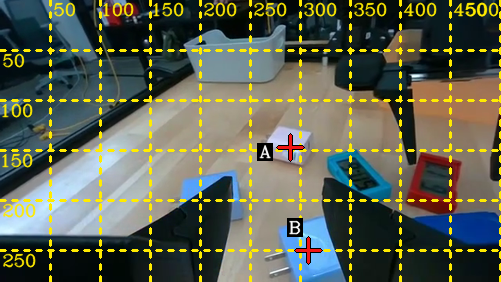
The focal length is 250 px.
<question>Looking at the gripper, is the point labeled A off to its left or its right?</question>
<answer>Right</answer>
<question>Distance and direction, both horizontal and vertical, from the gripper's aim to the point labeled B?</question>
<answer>Right by 1.2 inches, down by 3.0 inches</answer>
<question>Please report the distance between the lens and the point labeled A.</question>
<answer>Approximately 11.3 inches</answer>
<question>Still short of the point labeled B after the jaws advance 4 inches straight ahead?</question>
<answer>No</answer>
